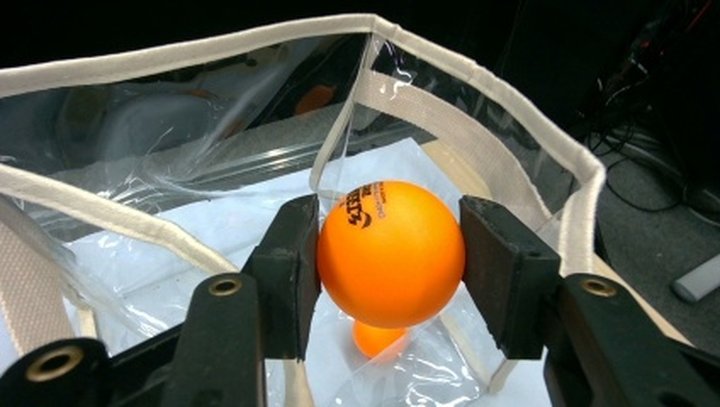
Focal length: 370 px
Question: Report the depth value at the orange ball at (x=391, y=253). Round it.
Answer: 9 cm.

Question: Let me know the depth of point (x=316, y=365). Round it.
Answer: 28 cm.

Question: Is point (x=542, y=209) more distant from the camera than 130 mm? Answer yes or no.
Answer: Yes.

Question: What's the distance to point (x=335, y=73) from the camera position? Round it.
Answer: 25 cm.

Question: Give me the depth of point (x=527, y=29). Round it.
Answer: 127 cm.

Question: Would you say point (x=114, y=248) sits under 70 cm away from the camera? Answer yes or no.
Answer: Yes.

